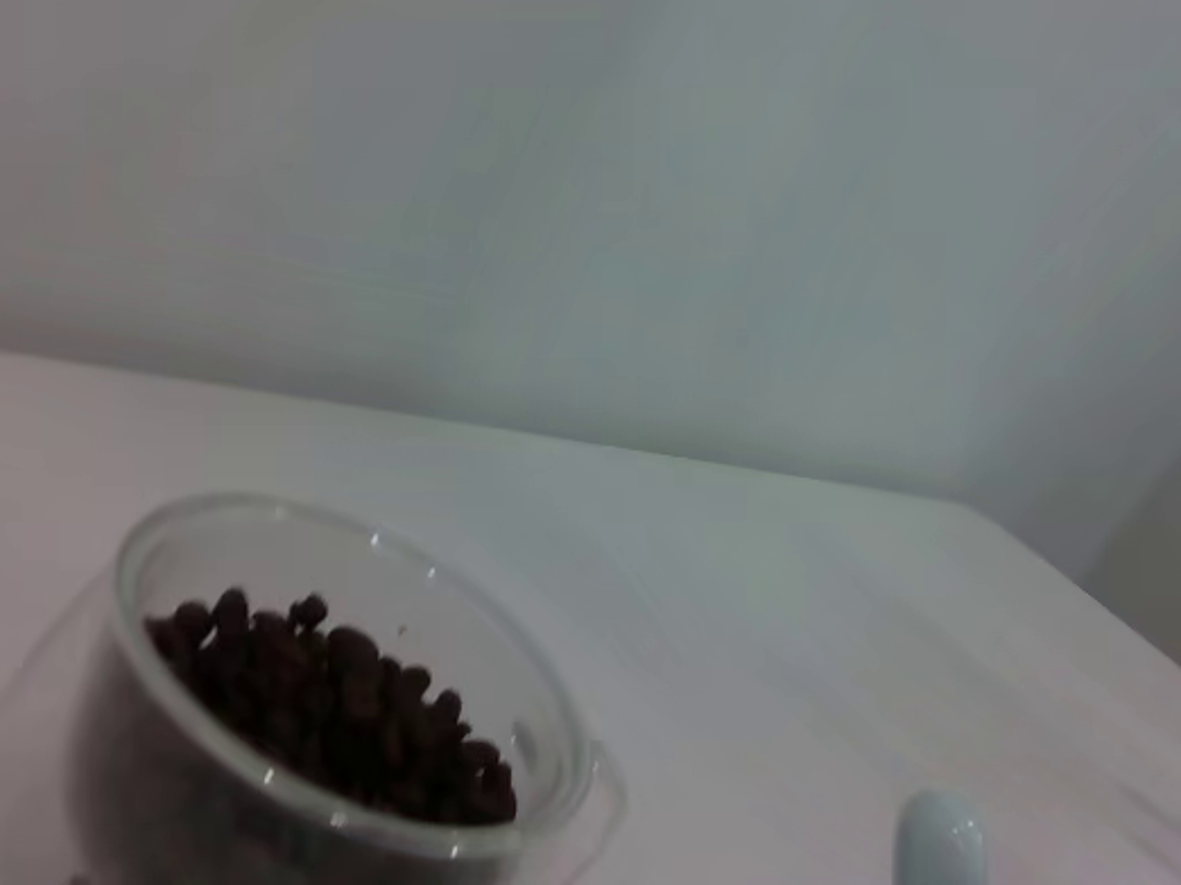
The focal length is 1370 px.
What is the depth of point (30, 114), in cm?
40.2
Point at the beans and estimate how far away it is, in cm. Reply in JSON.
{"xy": [333, 702], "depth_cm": 24.2}
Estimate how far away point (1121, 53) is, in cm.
71.0
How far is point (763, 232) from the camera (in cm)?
63.1
